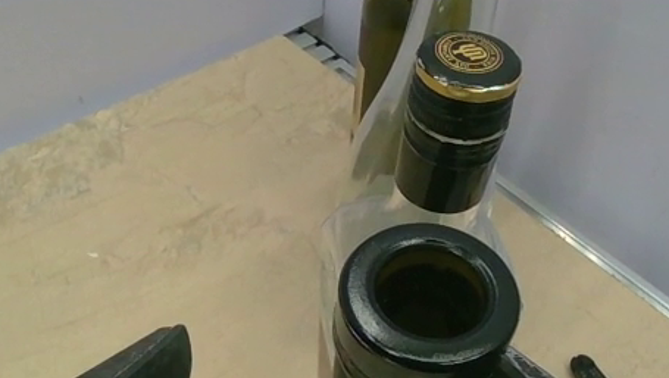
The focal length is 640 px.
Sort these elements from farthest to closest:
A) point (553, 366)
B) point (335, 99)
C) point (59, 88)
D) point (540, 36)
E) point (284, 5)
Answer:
1. point (284, 5)
2. point (335, 99)
3. point (59, 88)
4. point (540, 36)
5. point (553, 366)

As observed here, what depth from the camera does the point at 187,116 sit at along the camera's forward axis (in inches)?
22.68

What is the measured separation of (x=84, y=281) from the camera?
1.470ft

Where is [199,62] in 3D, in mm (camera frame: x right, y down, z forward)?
(-131, -122, 633)

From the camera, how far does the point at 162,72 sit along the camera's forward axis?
612 mm

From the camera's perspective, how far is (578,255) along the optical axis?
0.489 metres

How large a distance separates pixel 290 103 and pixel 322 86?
4.2 centimetres

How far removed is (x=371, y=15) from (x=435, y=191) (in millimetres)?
209

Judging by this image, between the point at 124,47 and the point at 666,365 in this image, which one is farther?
the point at 124,47

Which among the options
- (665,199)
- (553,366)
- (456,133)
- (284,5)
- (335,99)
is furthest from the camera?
(284,5)

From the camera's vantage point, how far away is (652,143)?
0.468 metres

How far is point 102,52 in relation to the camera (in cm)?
56.0

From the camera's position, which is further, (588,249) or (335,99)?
(335,99)

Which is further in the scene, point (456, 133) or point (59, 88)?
point (59, 88)

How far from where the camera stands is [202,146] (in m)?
0.550

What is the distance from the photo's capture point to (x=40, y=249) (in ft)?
1.529

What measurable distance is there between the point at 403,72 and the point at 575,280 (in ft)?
0.905

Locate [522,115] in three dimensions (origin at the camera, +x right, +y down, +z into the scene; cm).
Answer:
(16.5, -6.4, 55.5)

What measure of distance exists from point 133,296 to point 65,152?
0.541 ft

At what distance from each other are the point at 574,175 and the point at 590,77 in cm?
8.9

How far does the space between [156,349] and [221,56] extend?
55.2 centimetres

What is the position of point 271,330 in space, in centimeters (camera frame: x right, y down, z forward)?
(-4.3, 9.6, 42.8)

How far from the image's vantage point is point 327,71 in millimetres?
635
